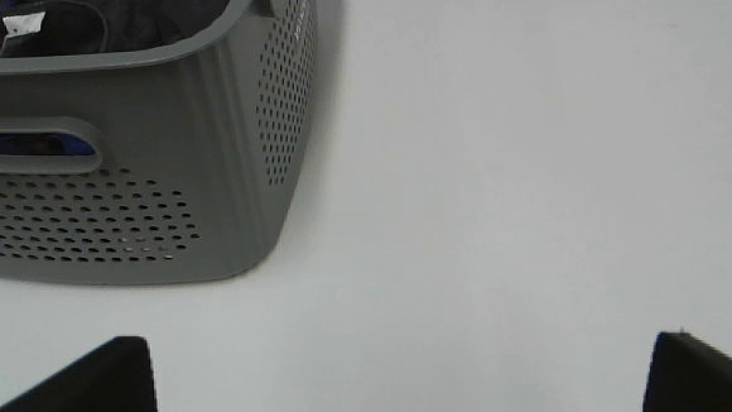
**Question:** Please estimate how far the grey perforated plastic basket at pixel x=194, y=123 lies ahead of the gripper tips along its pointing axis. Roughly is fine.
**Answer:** Approximately 0.20 m.

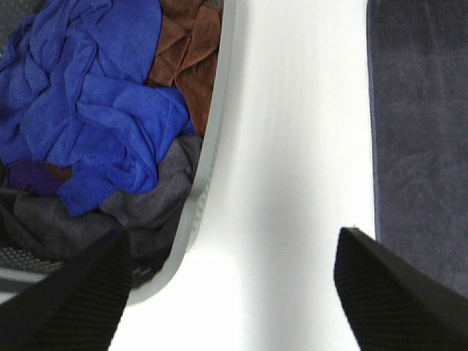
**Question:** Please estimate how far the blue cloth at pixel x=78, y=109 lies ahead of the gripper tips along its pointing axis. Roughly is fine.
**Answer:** Approximately 0.29 m.

